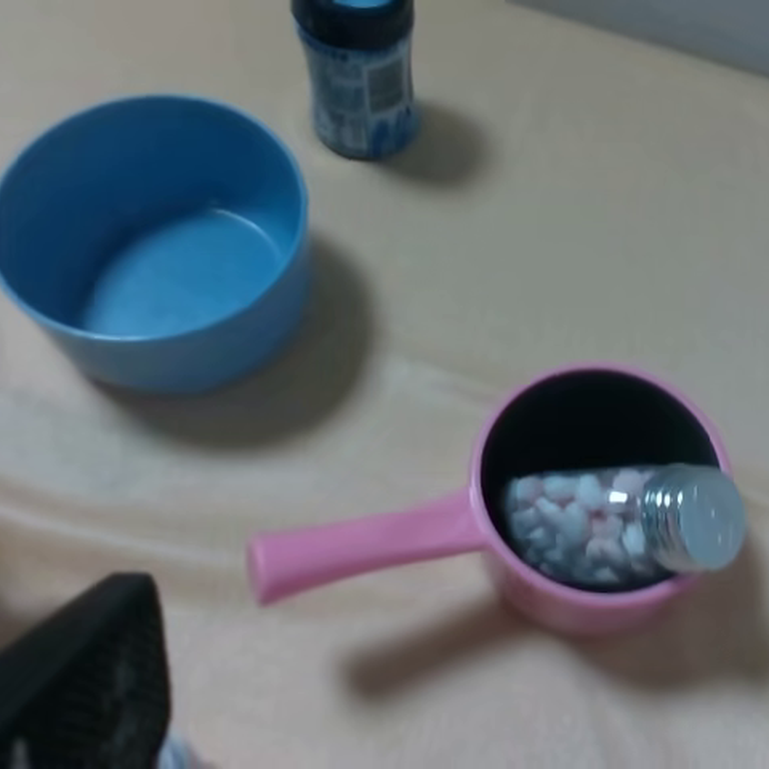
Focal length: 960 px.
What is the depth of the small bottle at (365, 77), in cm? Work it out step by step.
Physical size: about 4.3 cm
Endpoints: (312, 81), (411, 75)
Apparent size = sqrt((411 - 312)^2 + (81 - 75)^2) = 99 px
Distance from the camera = focal length * physical size / apparent size = 960 * 4.3 / 99 = 41.7 cm
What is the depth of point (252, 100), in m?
0.467
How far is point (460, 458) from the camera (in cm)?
37.8
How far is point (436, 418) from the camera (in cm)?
38.6
